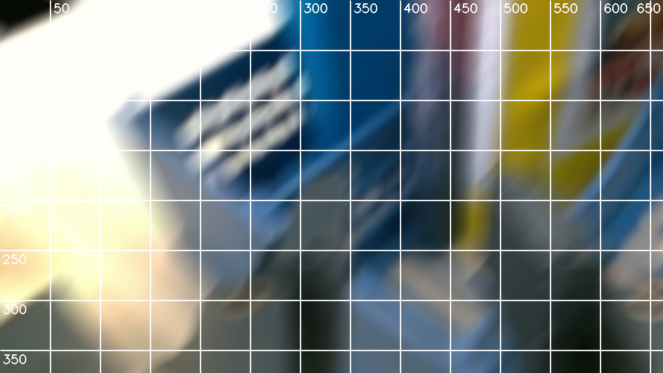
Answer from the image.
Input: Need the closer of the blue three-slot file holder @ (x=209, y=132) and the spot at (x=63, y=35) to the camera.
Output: blue three-slot file holder @ (x=209, y=132)
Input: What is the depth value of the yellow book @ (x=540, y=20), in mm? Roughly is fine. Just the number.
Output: 185
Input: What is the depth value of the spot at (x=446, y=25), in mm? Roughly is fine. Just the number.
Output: 186
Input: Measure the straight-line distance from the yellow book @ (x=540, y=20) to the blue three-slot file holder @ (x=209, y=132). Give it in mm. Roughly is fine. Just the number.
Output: 160
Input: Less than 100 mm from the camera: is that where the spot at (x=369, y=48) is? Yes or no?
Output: No
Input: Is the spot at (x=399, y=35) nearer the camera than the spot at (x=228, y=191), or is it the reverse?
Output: spot at (x=228, y=191)
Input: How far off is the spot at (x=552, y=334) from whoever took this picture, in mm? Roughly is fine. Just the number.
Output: 74
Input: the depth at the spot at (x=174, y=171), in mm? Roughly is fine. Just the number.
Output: 217
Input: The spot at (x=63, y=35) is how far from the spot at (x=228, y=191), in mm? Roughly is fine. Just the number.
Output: 342
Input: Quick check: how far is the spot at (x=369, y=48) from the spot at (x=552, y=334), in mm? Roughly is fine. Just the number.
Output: 196
